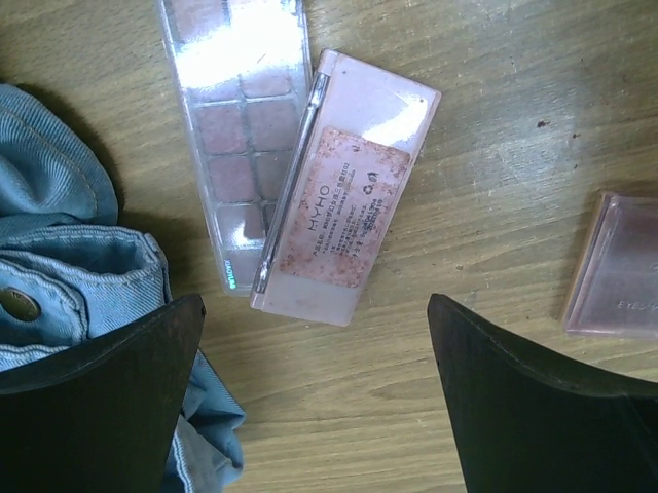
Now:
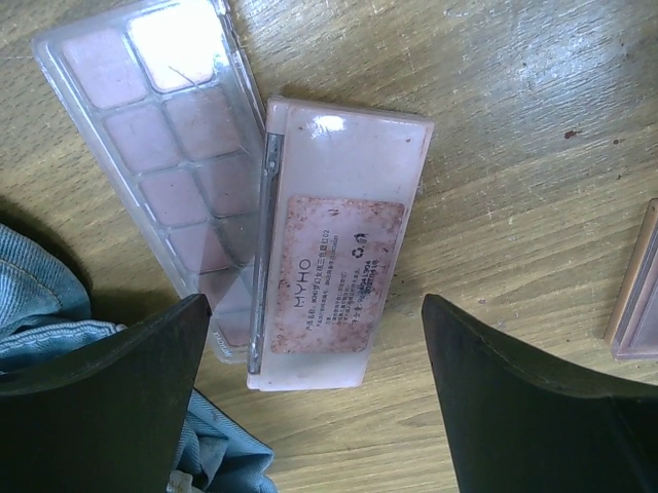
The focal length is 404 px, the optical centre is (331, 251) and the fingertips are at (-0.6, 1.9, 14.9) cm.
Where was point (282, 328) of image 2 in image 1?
[293, 248]
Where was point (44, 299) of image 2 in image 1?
[87, 199]
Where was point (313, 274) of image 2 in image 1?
[329, 202]
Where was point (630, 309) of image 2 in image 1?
[579, 286]
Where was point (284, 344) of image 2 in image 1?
[292, 265]
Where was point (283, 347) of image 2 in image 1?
[290, 268]
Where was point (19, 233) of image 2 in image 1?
[80, 139]
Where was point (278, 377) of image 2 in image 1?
[279, 299]
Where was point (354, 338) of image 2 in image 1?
[350, 272]
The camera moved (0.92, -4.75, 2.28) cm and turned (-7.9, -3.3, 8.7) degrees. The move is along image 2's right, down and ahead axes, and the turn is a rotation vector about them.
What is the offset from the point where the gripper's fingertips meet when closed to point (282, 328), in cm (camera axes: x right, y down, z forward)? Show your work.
Match in image 1: (293, 248)
Lens distortion: small
With the camera's turn undone = (293, 248) rotated by (7.9, 3.3, -8.7) degrees = (312, 196)
Parallax in y = 196 - 328 = -132 px
Pixels from centre = 196 - 251 = -55 px
Depth = (focal length * move down - pixels from centre * move ahead) / parallax = (404 * (-4.75) - (-55) * 2.28) / (-132) = (-1919 - (-125.4)) / (-132) = -1793.6 / (-132) = 13.6 cm
Right of the camera = (x - centre x) * depth / focal length = (282 - 331) * 13.6 / 404 = -1.6 cm
Down from the camera = (y - centre y) * depth / focal length = (328 - 251) * 13.6 / 404 = 2.6 cm
Offset = (right, down, depth) - fingertips = (-1.6, 2.6, 13.6) - (-0.6, 1.9, 14.9) = (-1.0, 0.7, -1.3) cm
If I closed now, would that point be between the fingertips? yes
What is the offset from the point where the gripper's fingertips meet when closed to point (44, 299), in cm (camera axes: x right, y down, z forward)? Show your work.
Match in image 1: (87, 199)
Lens distortion: small
With the camera's turn undone = (87, 199) rotated by (7.9, 3.3, -8.7) degrees = (104, 180)
Parallax in y = 180 - 299 = -119 px
Pixels from centre = 180 - 251 = -71 px
Depth = (focal length * move down - pixels from centre * move ahead) / parallax = (404 * (-4.75) - (-71) * 2.28) / (-119) = (-1919 - (-161.88)) / (-119) = -1757.12 / (-119) = 14.8 cm
Right of the camera: about -10.7 cm
Down from the camera: about 1.8 cm
Offset = (right, down, depth) - fingertips = (-10.7, 1.8, 14.8) - (-0.6, 1.9, 14.9) = (-10.1, -0.1, -0.1) cm
If I closed now, would that point be between the fingertips? no
